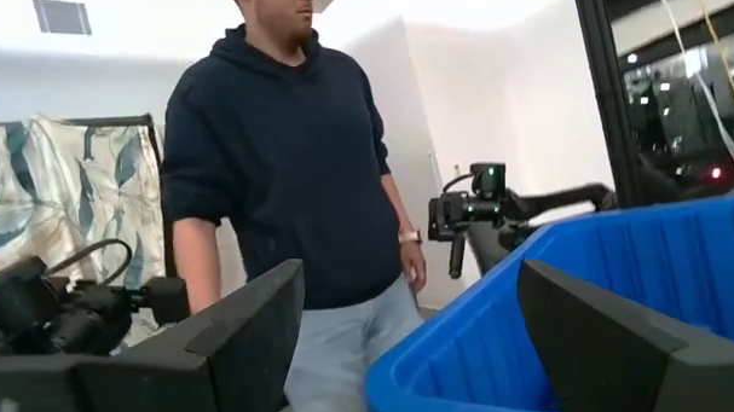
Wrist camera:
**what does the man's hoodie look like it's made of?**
soft fabric

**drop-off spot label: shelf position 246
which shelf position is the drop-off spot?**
shelf position 246

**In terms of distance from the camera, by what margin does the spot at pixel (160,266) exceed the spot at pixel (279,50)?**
137.6 cm

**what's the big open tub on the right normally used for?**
holding or carrying things

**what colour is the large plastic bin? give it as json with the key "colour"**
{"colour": "blue"}

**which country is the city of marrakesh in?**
marrakesh is in morocco.

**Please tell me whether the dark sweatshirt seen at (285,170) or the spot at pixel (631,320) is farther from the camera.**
the dark sweatshirt seen at (285,170)

